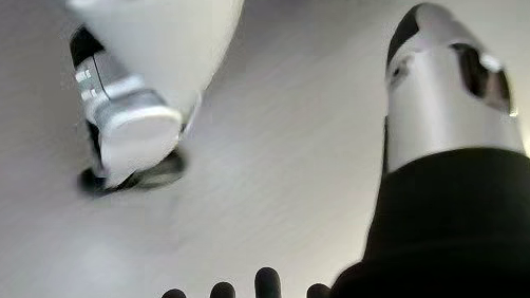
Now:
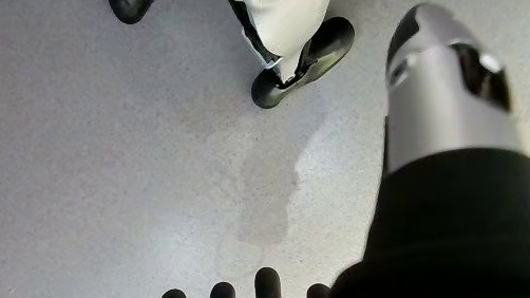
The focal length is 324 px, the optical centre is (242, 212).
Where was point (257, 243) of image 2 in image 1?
[239, 244]
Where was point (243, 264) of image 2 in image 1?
[226, 264]
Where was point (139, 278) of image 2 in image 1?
[121, 284]
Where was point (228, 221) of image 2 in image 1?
[212, 225]
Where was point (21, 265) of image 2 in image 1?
out of view
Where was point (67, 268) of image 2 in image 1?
[35, 279]
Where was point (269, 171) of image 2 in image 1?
[251, 179]
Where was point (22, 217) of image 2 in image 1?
out of view
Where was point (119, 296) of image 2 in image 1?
out of view
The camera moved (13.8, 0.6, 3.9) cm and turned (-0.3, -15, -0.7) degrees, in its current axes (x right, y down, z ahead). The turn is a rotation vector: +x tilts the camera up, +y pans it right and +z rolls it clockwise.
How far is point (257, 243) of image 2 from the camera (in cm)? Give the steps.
In image 1: (239, 244)
Lens distortion: small
Corrected for the turn = (239, 244) rotated by (0.3, 15, 0.7) degrees = (325, 244)
Shift in x = 325 - 257 = 68 px
Pixels from centre = 325 - 242 = 83 px
Depth = (focal length * move right - pixels from centre * move ahead) / shift = (324 * 13.8 - 83 * 3.9) / 68 = (4471.2 - 323.7) / 68 = 4147.5 / 68 = 61.0 cm
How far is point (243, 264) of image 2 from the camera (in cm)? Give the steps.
In image 1: (226, 264)
Lens distortion: small
Corrected for the turn = (226, 264) rotated by (0.3, 15, 0.7) degrees = (311, 264)
Shift in x = 311 - 243 = 68 px
Pixels from centre = 311 - 242 = 69 px
Depth = (focal length * move right - pixels from centre * move ahead) / shift = (324 * 13.8 - 69 * 3.9) / 68 = (4471.2 - 269.1) / 68 = 4202.1 / 68 = 61.8 cm
